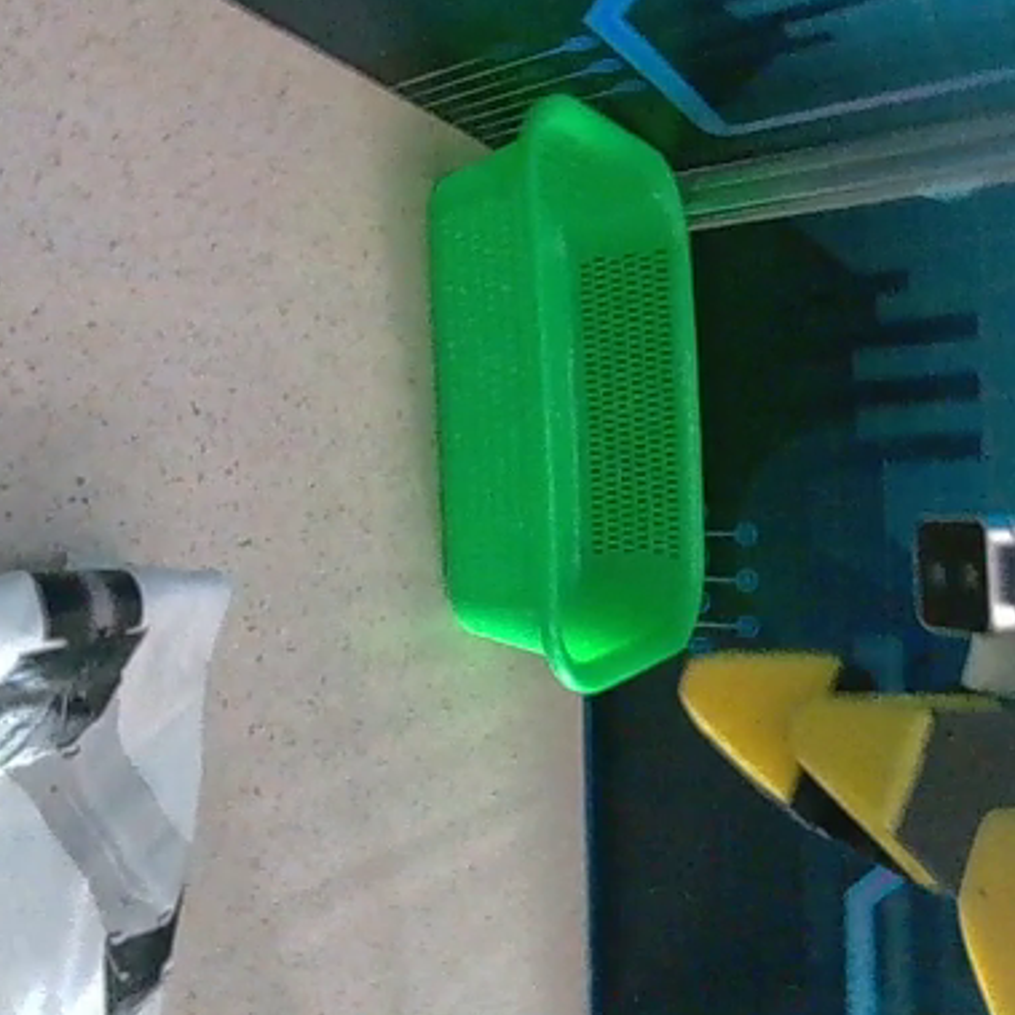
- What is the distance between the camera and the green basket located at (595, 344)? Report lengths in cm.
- 84.2 centimeters
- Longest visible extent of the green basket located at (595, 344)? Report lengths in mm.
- 363 millimeters
